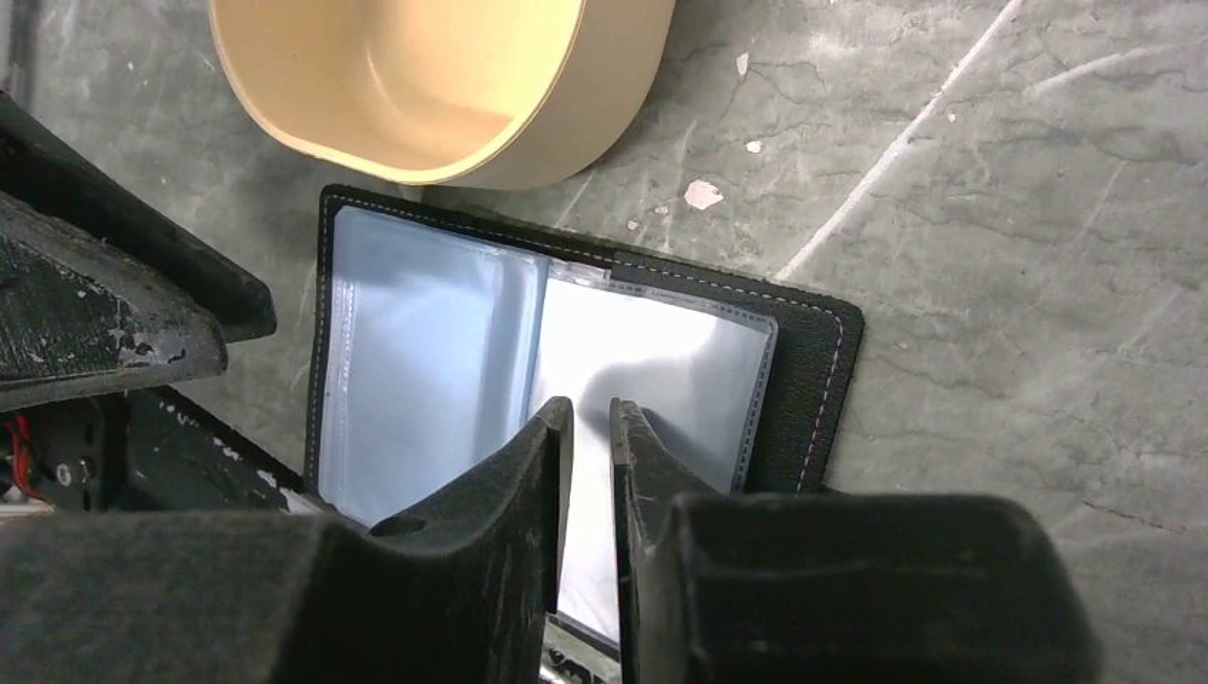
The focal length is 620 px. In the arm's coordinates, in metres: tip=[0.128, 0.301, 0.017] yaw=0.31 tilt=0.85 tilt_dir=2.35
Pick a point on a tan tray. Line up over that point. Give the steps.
Tan tray: at (476, 93)
Spot straight below the gripper: (601, 412)
Error right in the image ≈ -0.039 m
Error up in the image ≈ 0.082 m
Image right, in the arm's axes = (cos(yaw), sin(yaw)) = (cos(0.31), sin(0.31)) = (0.952, 0.305)
Image up, in the arm's axes = (-sin(yaw), cos(yaw)) = (-0.305, 0.952)
Move = error right * image right + error up * image up = -0.039 * (0.952, 0.305) + 0.082 * (-0.305, 0.952) = (-0.062, 0.066) m
Goal = tip + move = (0.128, 0.301) + (-0.062, 0.066) = (0.066, 0.367) m
Distance to move = sqrt((-0.062)^2 + 0.066^2) = 0.091 m
Lined up before moving (within 0.02 m)? 0.091 >= 0.02, so no
